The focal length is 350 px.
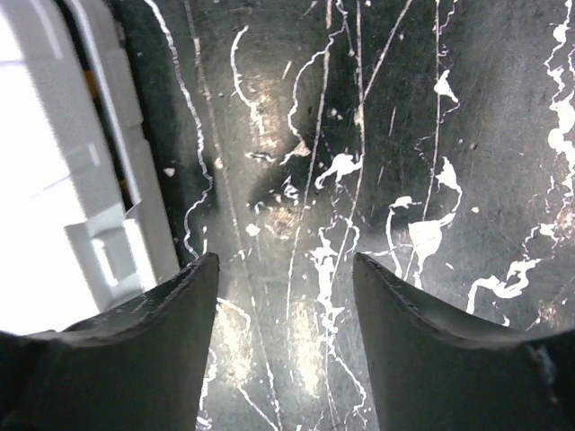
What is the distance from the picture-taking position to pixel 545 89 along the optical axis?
116mm

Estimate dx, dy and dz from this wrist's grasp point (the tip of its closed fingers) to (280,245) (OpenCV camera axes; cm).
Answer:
(-0.3, -0.6, 2.5)

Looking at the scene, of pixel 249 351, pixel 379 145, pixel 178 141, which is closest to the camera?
pixel 379 145

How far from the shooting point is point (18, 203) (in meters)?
0.130

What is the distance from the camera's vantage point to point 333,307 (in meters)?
0.186

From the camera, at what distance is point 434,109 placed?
128 millimetres

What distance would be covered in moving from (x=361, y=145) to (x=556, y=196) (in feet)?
0.249

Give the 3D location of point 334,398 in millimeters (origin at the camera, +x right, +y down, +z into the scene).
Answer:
(28, 115, 224)

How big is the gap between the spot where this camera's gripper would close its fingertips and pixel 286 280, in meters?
0.038

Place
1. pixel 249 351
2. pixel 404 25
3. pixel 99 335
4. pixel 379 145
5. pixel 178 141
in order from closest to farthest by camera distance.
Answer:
1. pixel 99 335
2. pixel 404 25
3. pixel 379 145
4. pixel 178 141
5. pixel 249 351

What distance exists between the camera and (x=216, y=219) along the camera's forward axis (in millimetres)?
176

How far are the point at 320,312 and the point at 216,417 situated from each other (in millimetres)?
152

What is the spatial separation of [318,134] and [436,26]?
0.055 m

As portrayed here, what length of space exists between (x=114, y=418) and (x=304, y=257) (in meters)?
0.117

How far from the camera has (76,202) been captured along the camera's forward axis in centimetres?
12.4

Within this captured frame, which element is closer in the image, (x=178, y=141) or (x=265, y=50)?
(x=265, y=50)

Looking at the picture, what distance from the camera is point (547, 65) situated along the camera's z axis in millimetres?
113

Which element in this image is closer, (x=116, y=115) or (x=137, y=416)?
(x=137, y=416)

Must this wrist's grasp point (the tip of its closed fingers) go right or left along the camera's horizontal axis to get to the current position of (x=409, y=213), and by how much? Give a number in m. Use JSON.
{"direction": "right", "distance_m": 0.052}

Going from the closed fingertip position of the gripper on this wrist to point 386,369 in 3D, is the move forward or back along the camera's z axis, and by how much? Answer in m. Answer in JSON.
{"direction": "back", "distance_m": 0.047}

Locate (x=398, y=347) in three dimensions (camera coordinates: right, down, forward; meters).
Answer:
(0.028, 0.033, 0.091)

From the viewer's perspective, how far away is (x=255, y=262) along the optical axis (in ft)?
0.604

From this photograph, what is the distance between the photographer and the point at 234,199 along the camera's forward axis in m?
0.168

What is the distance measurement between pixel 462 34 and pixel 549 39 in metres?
0.026

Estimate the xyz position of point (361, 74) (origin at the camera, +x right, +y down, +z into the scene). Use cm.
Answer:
(2.6, -5.3, 12.8)

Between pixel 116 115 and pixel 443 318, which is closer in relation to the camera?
pixel 443 318

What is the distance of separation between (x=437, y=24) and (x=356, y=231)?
0.280 ft
